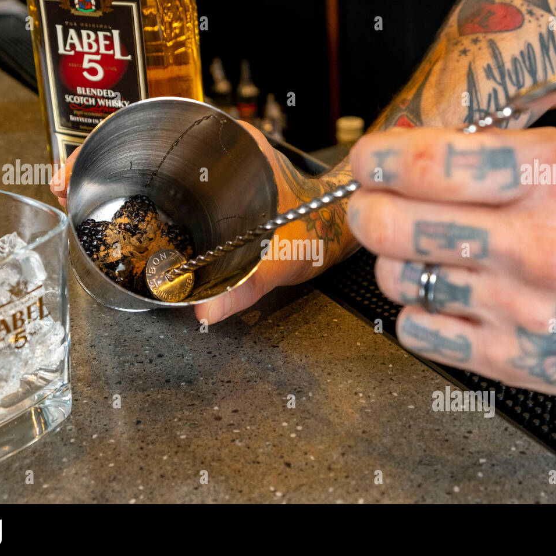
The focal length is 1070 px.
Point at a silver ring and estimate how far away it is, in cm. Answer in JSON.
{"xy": [428, 287], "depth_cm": 43.8}
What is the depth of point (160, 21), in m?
0.626
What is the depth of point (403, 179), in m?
0.415
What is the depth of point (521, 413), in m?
0.477
